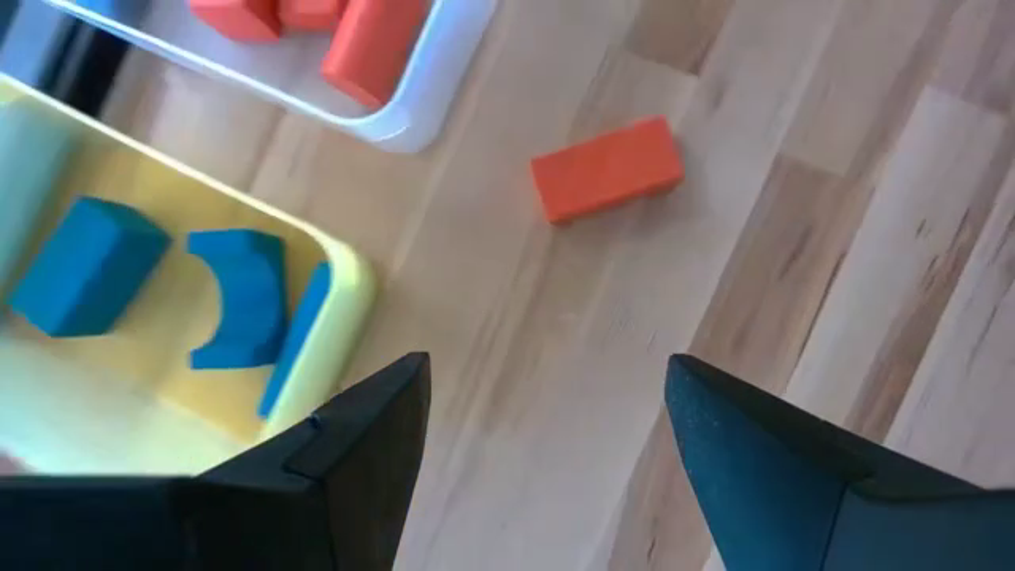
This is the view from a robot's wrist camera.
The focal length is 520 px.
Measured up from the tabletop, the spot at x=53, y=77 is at 1.7 cm.
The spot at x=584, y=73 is 0.0 cm above the tabletop.
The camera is 23.2 cm above the tabletop.
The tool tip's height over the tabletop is 12.1 cm.
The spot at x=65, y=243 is 3.0 cm above the tabletop.
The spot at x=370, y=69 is 4.2 cm above the tabletop.
